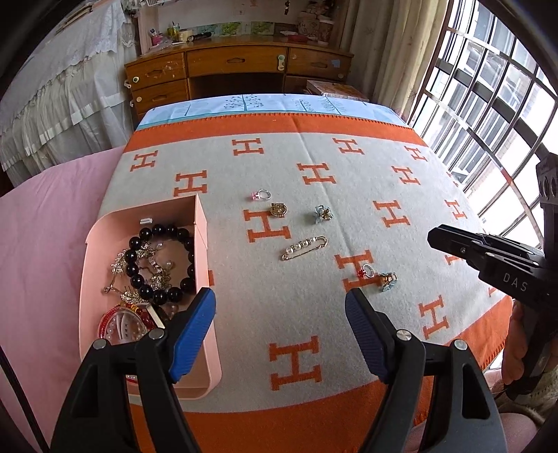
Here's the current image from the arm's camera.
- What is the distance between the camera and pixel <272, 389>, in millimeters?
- approximately 153 mm
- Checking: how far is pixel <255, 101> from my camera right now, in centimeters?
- approximately 41.1 cm
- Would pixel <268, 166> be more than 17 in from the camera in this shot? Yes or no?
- no
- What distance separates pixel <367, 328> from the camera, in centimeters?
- approximately 8.1 cm
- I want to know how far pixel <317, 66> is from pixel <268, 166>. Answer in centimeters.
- approximately 95.1 cm
